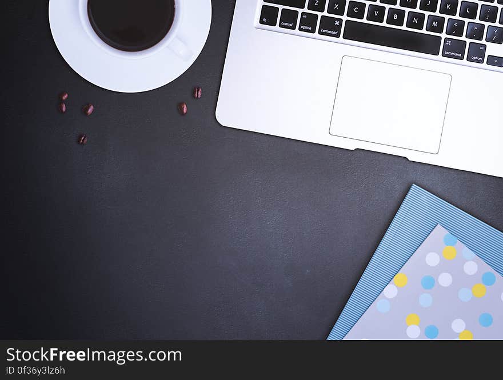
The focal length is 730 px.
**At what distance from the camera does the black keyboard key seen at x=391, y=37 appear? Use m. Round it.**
around 0.70 m

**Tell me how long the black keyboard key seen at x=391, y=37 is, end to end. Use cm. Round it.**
around 9 cm

